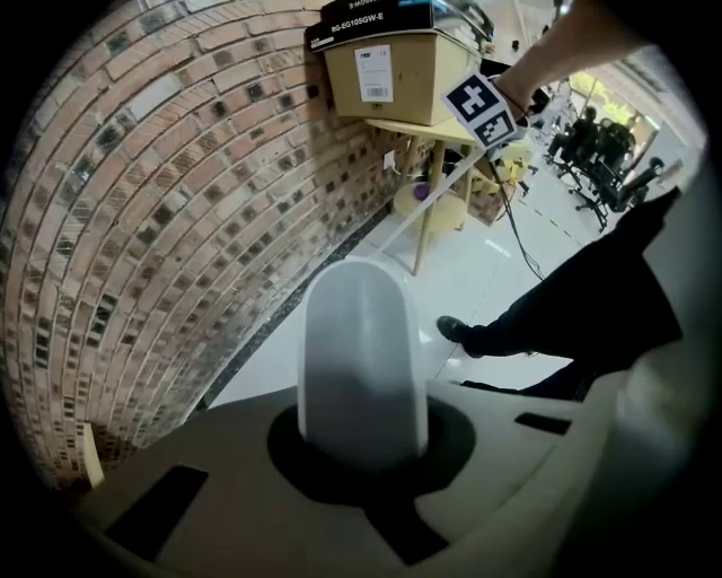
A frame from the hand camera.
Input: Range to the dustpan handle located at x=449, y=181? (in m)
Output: ~0.331 metres.
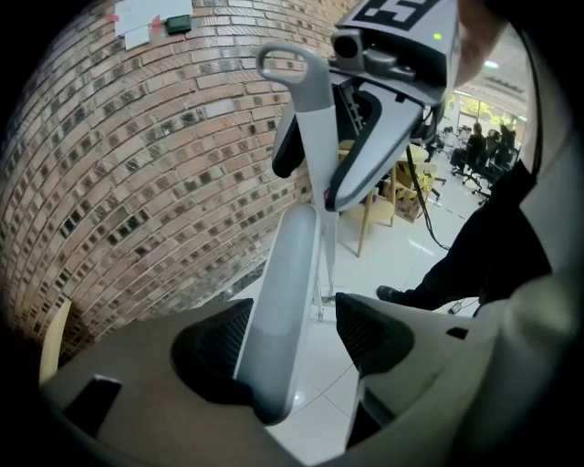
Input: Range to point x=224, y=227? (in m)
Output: ~0.649 metres.
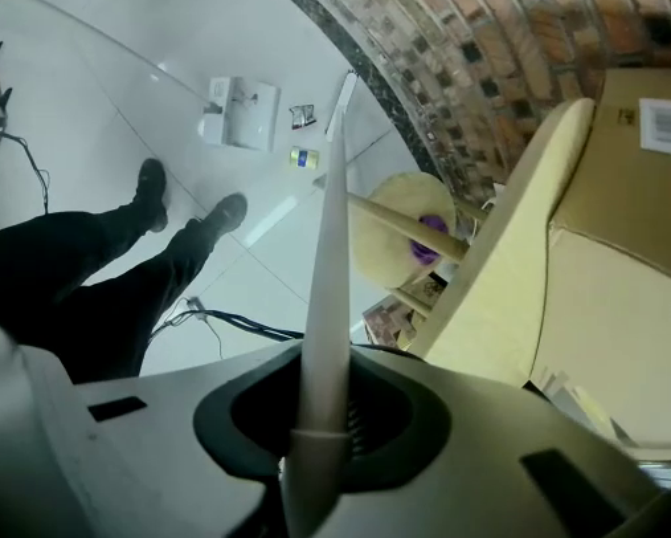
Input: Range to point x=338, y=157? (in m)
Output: ~0.171 metres.
